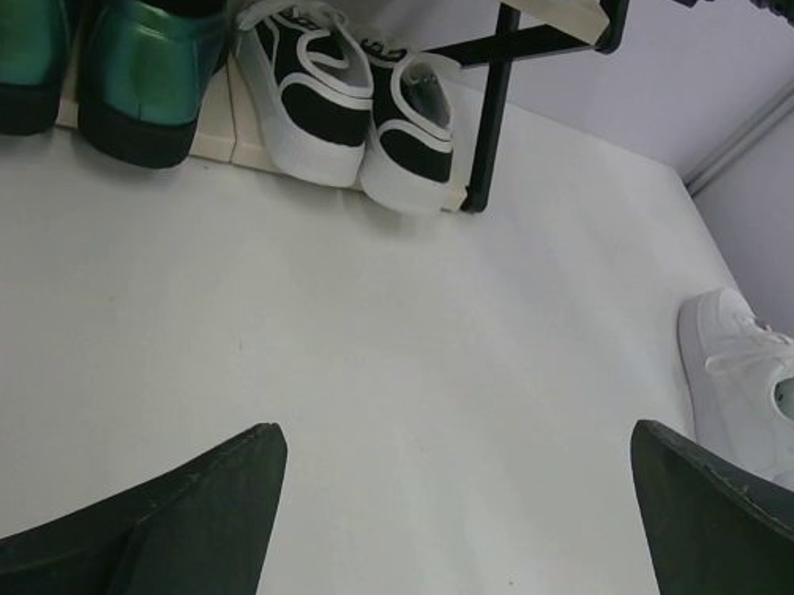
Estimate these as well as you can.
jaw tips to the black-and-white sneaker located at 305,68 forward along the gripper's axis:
380 millimetres.
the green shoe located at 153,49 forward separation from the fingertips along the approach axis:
302 millimetres.
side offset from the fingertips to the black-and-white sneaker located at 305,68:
Left 115 millimetres.
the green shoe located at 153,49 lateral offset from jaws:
Left 186 millimetres.
